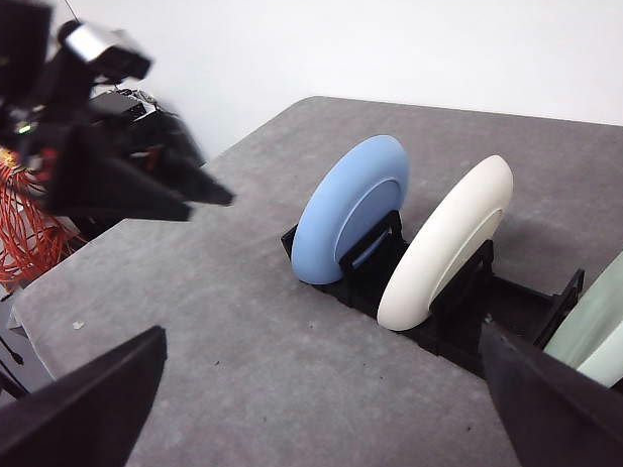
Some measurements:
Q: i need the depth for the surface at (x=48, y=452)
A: 7.7 centimetres
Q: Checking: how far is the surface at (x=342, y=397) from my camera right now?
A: 47.4 centimetres
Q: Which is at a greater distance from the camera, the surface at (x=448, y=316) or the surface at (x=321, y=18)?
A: the surface at (x=321, y=18)
